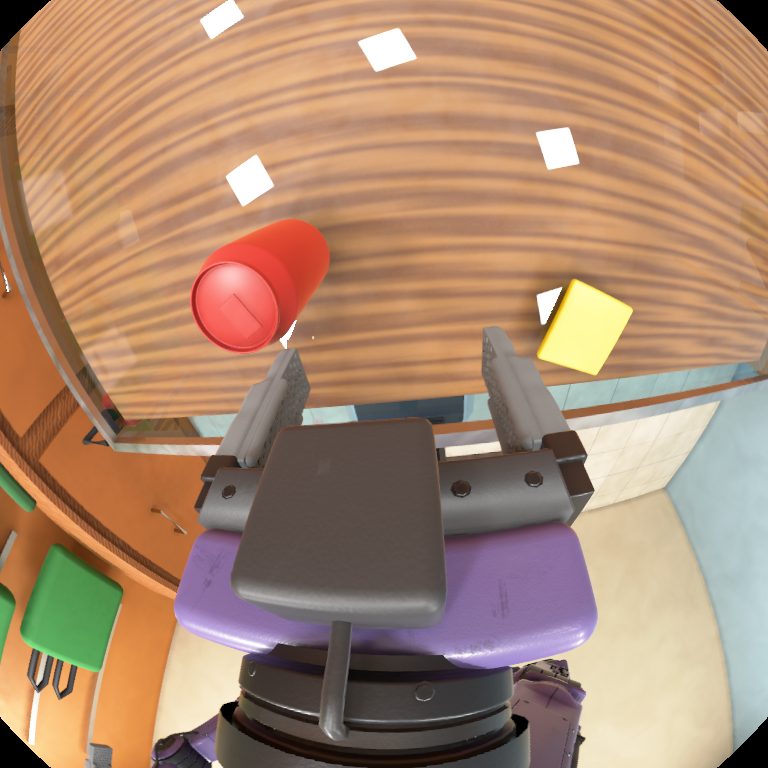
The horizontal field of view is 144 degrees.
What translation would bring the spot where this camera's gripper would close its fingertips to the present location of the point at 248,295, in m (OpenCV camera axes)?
(-0.073, -0.033, -0.015)

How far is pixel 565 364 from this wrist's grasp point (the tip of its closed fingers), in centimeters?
22.7

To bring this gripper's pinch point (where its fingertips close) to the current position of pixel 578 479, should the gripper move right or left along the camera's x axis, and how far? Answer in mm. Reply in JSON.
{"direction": "right", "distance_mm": 51}

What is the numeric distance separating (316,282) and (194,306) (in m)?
0.085

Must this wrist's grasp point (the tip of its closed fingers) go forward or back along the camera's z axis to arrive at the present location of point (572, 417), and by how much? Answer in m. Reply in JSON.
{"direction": "forward", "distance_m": 0.167}

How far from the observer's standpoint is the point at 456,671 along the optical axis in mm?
35

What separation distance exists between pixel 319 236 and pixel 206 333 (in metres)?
0.114

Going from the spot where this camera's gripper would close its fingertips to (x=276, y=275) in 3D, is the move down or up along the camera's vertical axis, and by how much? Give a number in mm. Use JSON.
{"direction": "up", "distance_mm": 42}

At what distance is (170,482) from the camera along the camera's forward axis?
1290 mm

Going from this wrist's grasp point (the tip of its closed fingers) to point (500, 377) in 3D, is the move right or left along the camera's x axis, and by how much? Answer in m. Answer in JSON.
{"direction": "right", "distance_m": 0.042}

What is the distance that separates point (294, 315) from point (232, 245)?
53mm

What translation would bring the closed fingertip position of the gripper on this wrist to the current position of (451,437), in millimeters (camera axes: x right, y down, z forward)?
(75, 75, 188)

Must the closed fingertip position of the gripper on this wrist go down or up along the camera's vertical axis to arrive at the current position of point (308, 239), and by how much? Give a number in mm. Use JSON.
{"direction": "up", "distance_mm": 86}

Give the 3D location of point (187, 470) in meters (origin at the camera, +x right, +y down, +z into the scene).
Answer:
(-1.114, 0.490, 1.444)

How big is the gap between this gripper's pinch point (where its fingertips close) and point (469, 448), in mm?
1548

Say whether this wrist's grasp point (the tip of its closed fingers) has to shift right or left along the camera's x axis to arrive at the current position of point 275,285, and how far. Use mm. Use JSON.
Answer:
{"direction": "left", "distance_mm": 58}

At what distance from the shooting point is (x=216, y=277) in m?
0.136

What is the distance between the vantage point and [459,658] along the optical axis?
0.037 m

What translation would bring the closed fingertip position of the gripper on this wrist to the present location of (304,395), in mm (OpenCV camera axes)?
(-46, 19, 1)

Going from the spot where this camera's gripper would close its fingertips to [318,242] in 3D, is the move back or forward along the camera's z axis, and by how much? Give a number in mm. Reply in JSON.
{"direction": "forward", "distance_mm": 47}
